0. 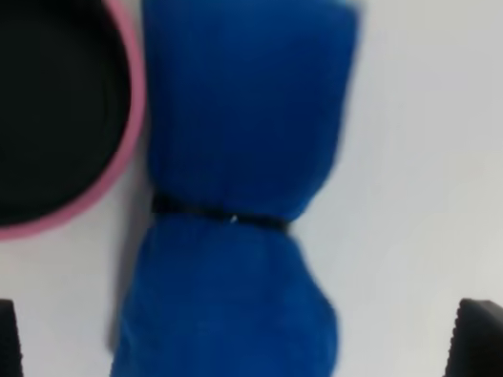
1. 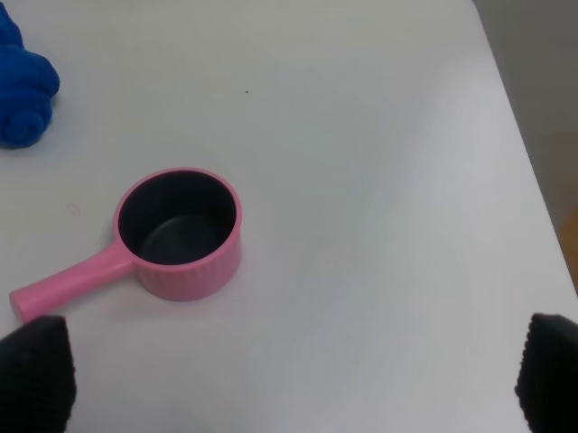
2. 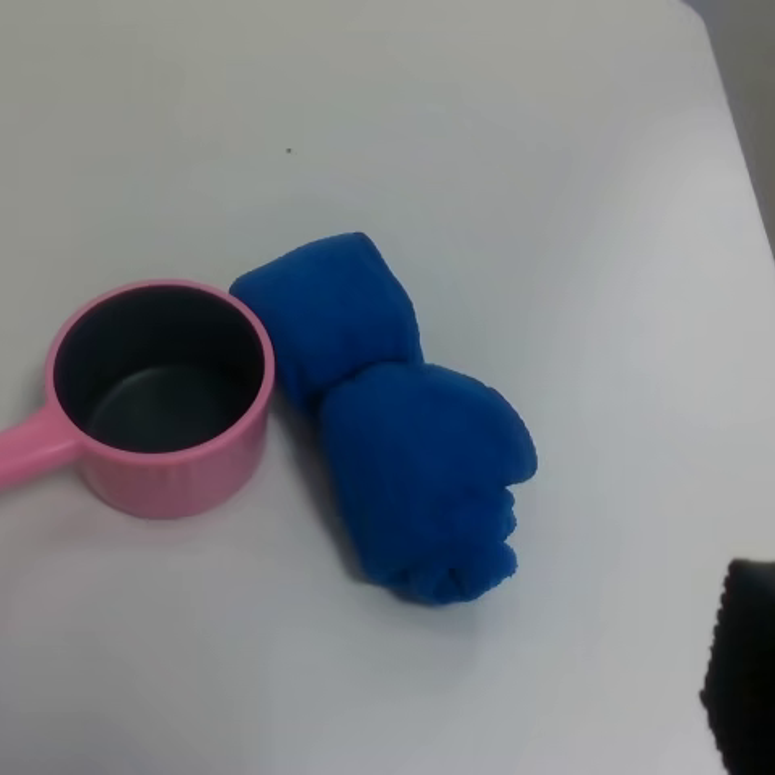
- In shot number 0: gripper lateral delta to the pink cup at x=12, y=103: left 73 millimeters
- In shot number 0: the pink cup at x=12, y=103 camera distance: 203 millimeters
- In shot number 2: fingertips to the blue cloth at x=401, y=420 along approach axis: 226 millimeters
